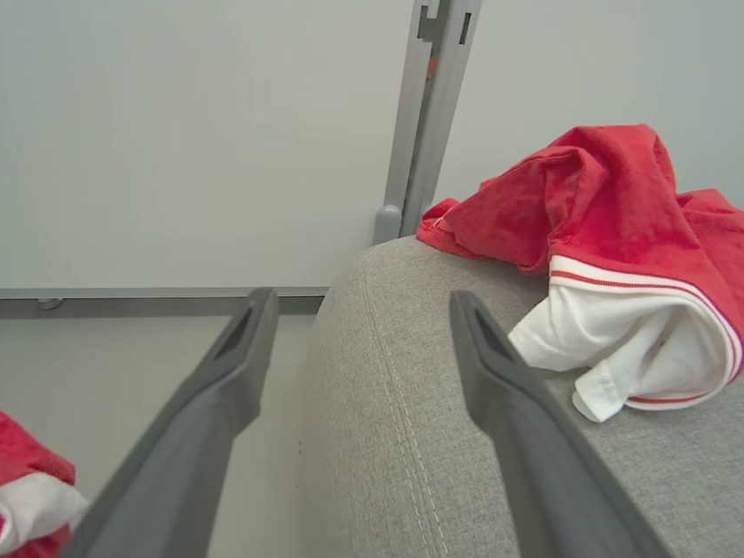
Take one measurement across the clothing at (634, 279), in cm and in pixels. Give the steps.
Physical size ≈ 15.4 cm
Edges: (527, 157), (726, 383)
Size in the image = √((726 − 527)² + (383 − 157)²) = 301 px
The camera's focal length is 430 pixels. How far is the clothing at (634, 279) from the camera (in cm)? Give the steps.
Distance from the camera = focal length × physical size / size in the image = 430 × 15.4 / 301 = 22.0 cm
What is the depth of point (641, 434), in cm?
21.4
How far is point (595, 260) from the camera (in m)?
0.23
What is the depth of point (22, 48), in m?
0.49
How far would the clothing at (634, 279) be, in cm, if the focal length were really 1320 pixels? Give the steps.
Distance from the camera = focal length × physical size / size in the image = 1320 × 15.4 / 301 = 67.5 cm
